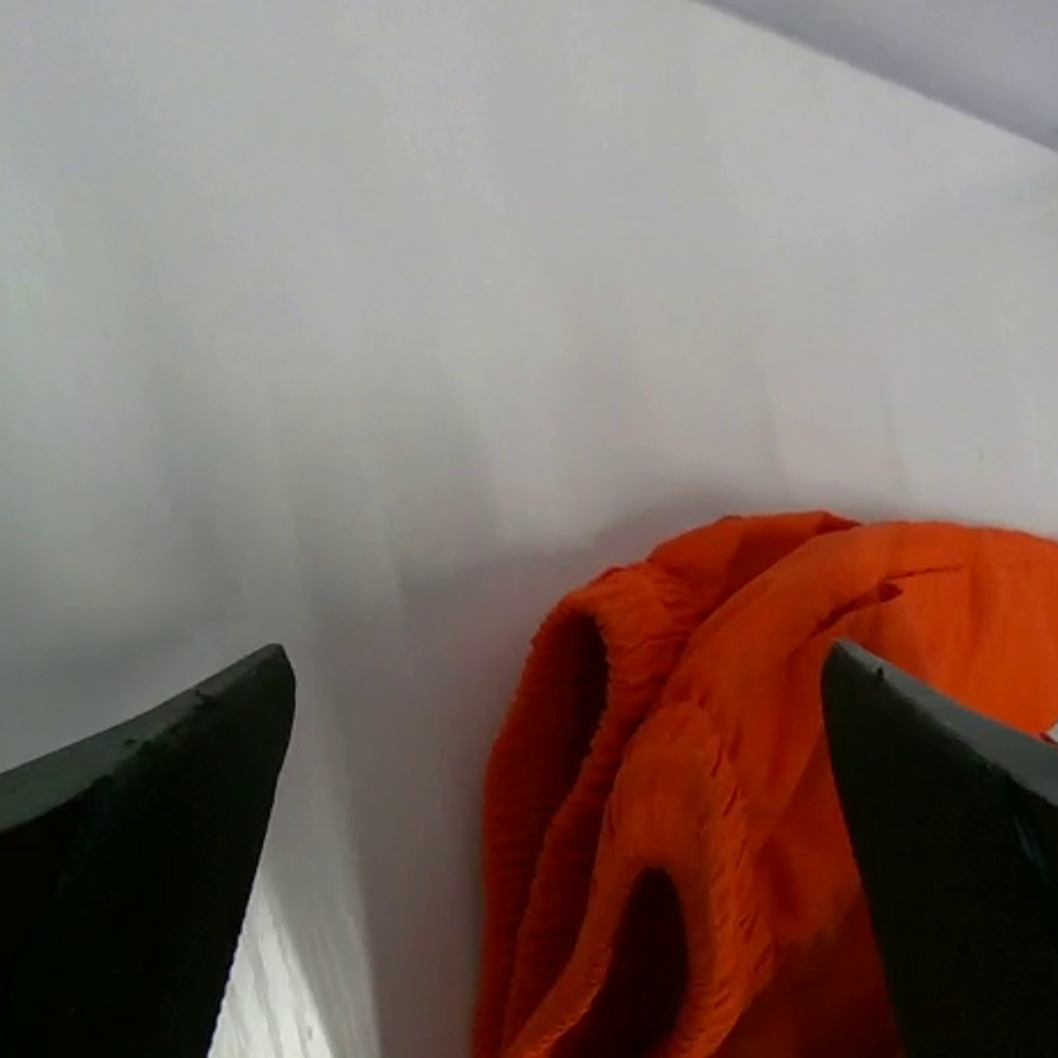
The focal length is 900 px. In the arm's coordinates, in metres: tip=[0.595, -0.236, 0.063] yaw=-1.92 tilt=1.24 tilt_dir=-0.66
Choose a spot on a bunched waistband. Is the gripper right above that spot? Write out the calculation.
Bunched waistband: at (717, 782)
Spot straight below the gripper: (391, 658)
Offset right in the image ≈ 0.045 m
Offset up in the image ≈ -0.025 m
Image right, in the arm's axes = (cos(yaw), sin(yaw)) = (cos(-1.92), sin(-1.92)) = (-0.342, -0.940)
Image up, in the arm's axes = (-sin(yaw), cos(yaw)) = (0.940, -0.342)
Move = offset right × image right + offset up × image up = 0.045 × (-0.342, -0.940) + (-0.025) × (0.940, -0.342) = (-0.039, -0.034) m
Goal = tip + move = (0.595, -0.236) + (-0.039, -0.034) = (0.556, -0.270) m
Length of the move = √((-0.039)² + (-0.034)²) = 0.052 m
Lined up (within 0.02 m)? 0.052 ≥ 0.02, so no
